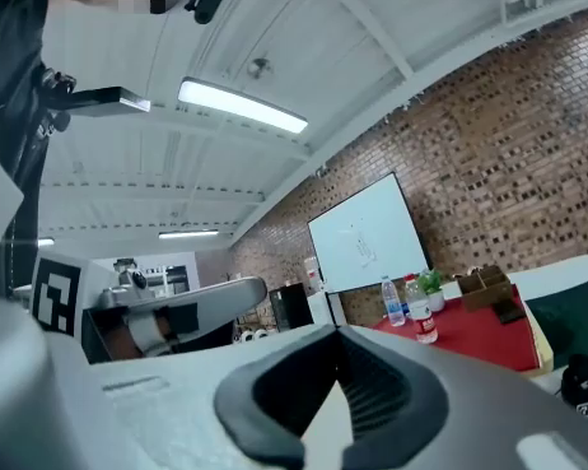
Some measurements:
Input: What's the distance from my viewpoint to the surface at (377, 119)? No need to be exact.
Output: Around 1.8 meters.
Input: What's the distance from my viewpoint to the surface at (315, 182)? No need to be exact.
Output: Around 2.7 meters.
Input: What's the distance from my viewpoint to the distant table at (490, 341)? No need to be exact.
Output: Around 0.3 meters.
Input: What's the distance from my viewpoint to the surface at (462, 231)? No need to be exact.
Output: Around 1.3 meters.
Input: What's the distance from my viewpoint to the surface at (301, 243)? No need to be exact.
Output: Around 3.0 meters.
Input: What's the distance from my viewpoint to the surface at (162, 243)? No need to be exact.
Output: Around 4.6 meters.
Input: Depth reading at the surface at (257, 115)? No need to be exact.
Output: Around 1.6 meters.
